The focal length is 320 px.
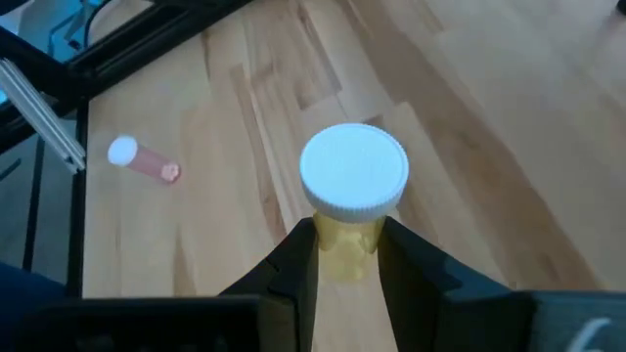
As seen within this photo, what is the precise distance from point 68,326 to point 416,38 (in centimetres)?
29.9

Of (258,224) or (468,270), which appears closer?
(468,270)

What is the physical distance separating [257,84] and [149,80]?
0.537 feet

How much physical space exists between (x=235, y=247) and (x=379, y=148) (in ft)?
0.71

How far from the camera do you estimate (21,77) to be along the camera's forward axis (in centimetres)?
35.3

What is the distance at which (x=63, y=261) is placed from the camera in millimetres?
345

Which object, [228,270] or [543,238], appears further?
[228,270]

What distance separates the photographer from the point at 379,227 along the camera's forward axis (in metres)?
0.09

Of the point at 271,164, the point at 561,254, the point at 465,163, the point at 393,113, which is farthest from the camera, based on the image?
the point at 271,164

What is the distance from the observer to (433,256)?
0.246 feet

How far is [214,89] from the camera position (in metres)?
0.34

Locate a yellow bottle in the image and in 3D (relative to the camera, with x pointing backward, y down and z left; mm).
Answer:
[349, 211], at (-73, 8, -7)

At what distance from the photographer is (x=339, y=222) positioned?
8.1 centimetres

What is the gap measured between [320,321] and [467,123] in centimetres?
17.9

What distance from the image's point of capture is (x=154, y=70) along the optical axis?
1.289 feet

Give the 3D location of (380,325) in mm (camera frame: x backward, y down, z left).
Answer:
(-209, 99, -41)

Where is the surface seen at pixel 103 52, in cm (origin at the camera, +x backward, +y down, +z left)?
(-41.7, -16.5, 28.9)

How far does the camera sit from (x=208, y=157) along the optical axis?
31.3 cm
